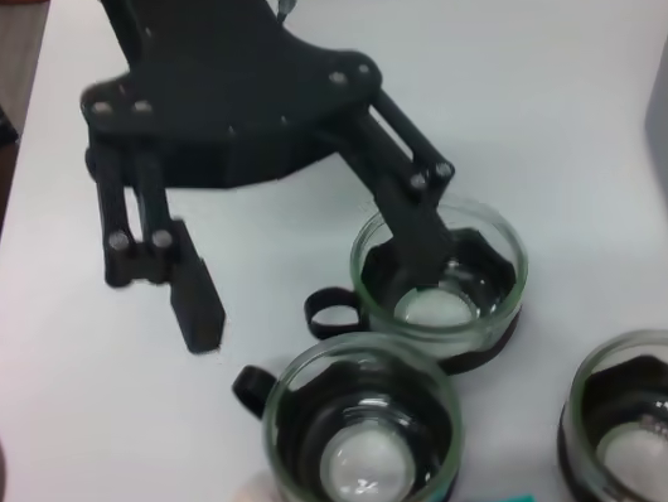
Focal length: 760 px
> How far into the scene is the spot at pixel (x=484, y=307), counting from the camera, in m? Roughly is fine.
0.35 meters.
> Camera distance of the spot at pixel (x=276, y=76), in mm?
200 millimeters.
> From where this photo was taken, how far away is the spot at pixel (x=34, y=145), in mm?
446 millimeters.
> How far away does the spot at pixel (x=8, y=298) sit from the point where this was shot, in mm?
384 millimeters.
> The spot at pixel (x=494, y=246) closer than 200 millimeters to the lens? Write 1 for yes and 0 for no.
0
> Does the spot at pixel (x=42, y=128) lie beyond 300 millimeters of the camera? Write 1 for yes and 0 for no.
1
